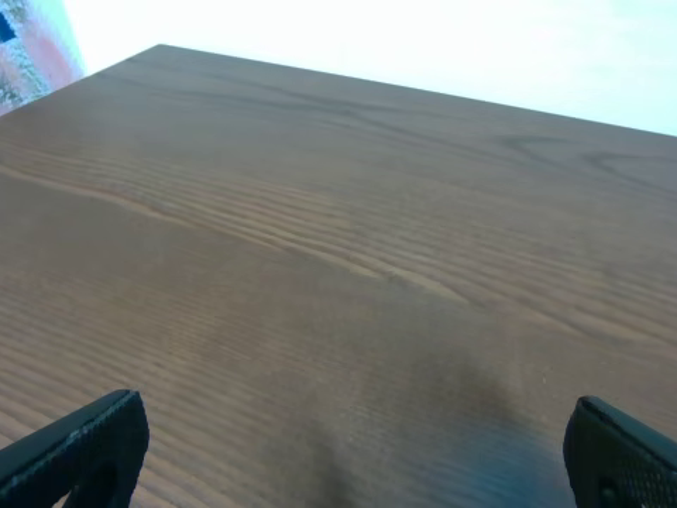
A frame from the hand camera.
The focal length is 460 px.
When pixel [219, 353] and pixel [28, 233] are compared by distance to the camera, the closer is pixel [219, 353].
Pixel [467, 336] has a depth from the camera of 29 cm.
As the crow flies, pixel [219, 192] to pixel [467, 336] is 25 cm.
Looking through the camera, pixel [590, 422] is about 8 cm away.
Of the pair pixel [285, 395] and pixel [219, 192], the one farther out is pixel [219, 192].
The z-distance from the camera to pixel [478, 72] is 56 cm.
